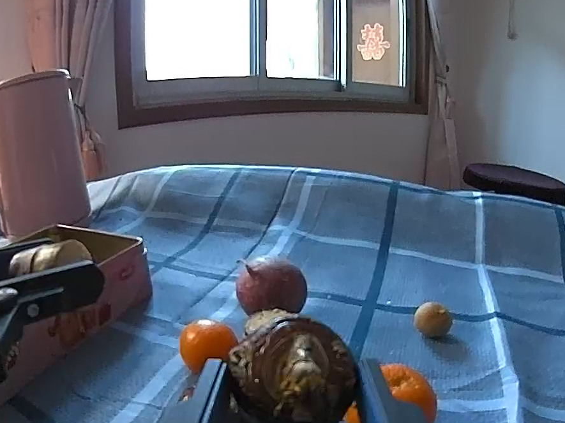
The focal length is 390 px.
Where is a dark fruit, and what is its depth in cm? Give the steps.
Location: (267, 281)
Edges: (235, 287), (305, 283)
Size in pixels = sqrt((305 - 235)**2 + (287 - 283)**2) = 70 px
Physical size ~ 4.9 cm
Distance = focal length * physical size / size in pixels = 390 * 4.9 / 70 = 27.3 cm
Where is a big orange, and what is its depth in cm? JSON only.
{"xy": [206, 339], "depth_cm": 22.2}
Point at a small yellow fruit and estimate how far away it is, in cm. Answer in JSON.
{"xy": [433, 319], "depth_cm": 26.2}
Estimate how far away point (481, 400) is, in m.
0.201
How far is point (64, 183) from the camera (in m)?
0.454
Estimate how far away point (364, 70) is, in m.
1.962
